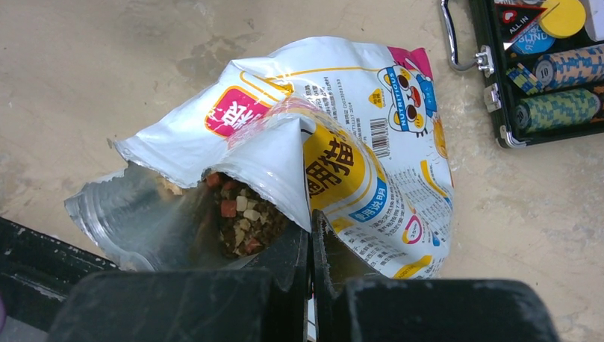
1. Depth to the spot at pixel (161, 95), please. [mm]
Approximately 423 mm
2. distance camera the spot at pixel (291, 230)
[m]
Approximately 0.12 m
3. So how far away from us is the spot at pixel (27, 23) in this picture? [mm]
Approximately 446 mm
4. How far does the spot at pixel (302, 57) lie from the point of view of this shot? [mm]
Approximately 227 mm
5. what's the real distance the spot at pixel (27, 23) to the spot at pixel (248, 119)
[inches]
Approximately 18 in
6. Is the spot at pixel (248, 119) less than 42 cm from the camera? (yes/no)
Yes
